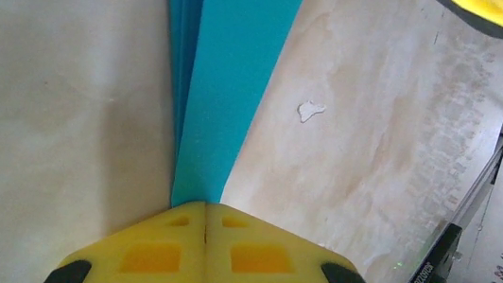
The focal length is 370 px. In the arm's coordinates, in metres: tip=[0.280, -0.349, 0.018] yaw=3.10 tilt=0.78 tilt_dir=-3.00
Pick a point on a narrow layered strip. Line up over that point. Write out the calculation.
Narrow layered strip: at (237, 26)
Going straight down, the gripper lands at: (199, 218)
Gap right in the picture ≈ 0.003 m
Gap up in the picture ≈ 0.049 m
Picture right, in the arm's axes = (cos(yaw), sin(yaw)) = (cos(3.10), sin(3.10)) = (-0.999, 0.042)
Picture up, in the arm's axes = (-sin(yaw), cos(yaw)) = (-0.042, -0.999)
Move = gap right * picture right + gap up * picture up = 0.003 * (-0.999, 0.042) + 0.049 * (-0.042, -0.999) = (-0.005, -0.049) m
New position = tip + move = (0.280, -0.349) + (-0.005, -0.049) = (0.275, -0.398) m
Distance to move = sqrt((-0.005)^2 + (-0.049)^2) = 0.049 m
Lined up before moving (within 0.02 m)? 0.049 >= 0.02, so no
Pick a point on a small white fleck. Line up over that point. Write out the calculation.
Small white fleck: at (311, 110)
Going straight down, the gripper lands at: (199, 218)
Gap right in the picture ≈ 0.048 m
Gap up in the picture ≈ 0.017 m
Picture right, in the arm's axes = (cos(yaw), sin(yaw)) = (cos(3.10), sin(3.10)) = (-0.999, 0.042)
Picture up, in the arm's axes = (-sin(yaw), cos(yaw)) = (-0.042, -0.999)
Move = gap right * picture right + gap up * picture up = 0.048 * (-0.999, 0.042) + 0.017 * (-0.042, -0.999) = (-0.049, -0.015) m
New position = tip + move = (0.280, -0.349) + (-0.049, -0.015) = (0.231, -0.364) m
Distance to move = sqrt((-0.049)^2 + (-0.015)^2) = 0.051 m
Lined up before moving (within 0.02 m)? 0.051 >= 0.02, so no
